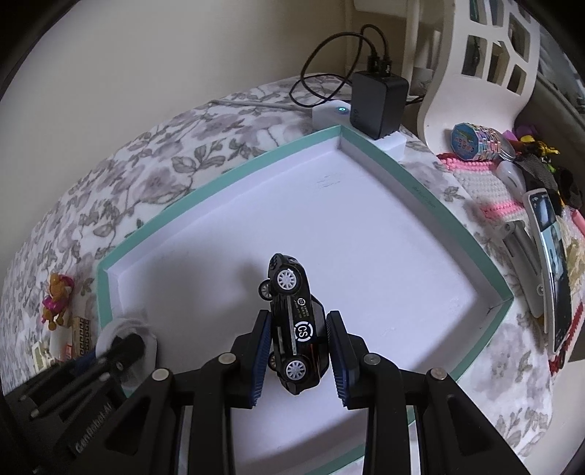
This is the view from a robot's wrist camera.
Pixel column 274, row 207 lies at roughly 198 mm from the camera.
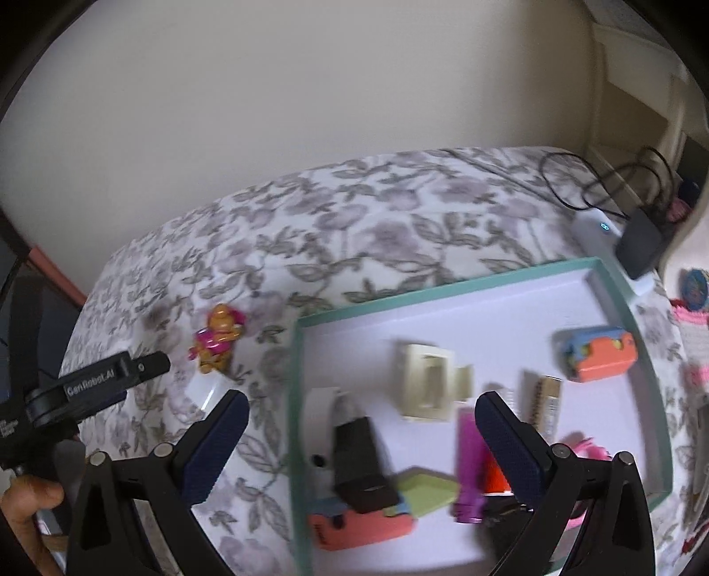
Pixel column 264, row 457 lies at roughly 203 mm from the camera.
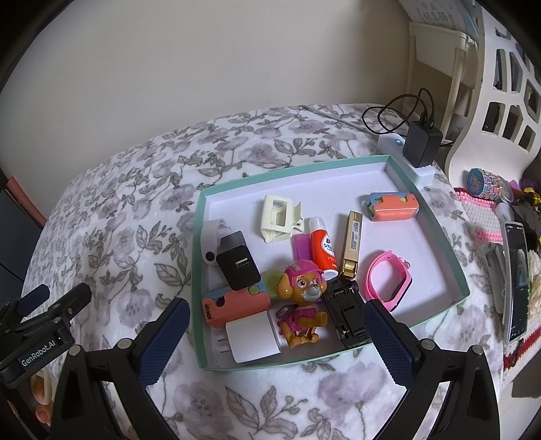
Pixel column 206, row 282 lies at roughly 234 mm from the camera.
